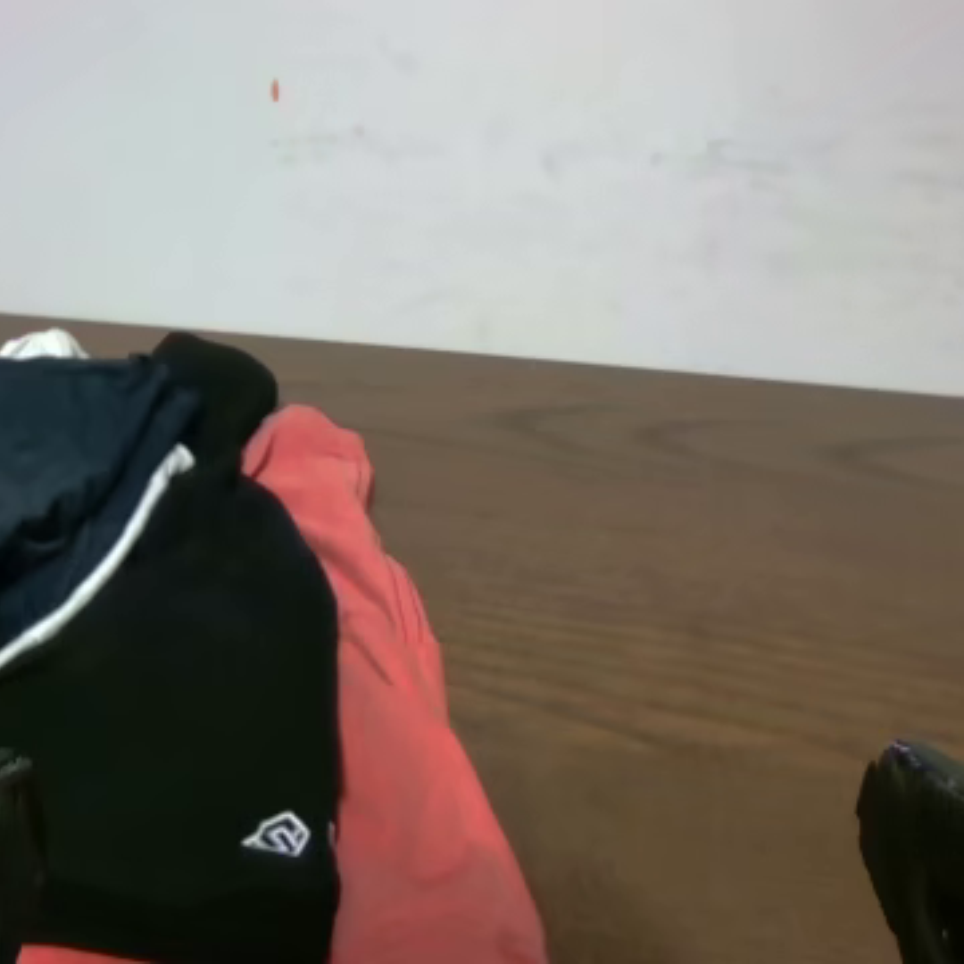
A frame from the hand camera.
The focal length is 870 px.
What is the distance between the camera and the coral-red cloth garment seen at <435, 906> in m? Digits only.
0.247
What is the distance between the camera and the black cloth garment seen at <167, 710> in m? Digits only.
0.296
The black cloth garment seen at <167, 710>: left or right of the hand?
left
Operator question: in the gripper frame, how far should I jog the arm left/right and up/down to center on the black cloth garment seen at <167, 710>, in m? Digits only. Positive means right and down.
(-0.098, +0.128)
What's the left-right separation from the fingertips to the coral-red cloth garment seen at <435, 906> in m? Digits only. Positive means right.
-0.006
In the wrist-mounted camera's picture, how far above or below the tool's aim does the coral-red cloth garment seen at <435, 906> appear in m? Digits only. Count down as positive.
+0.145
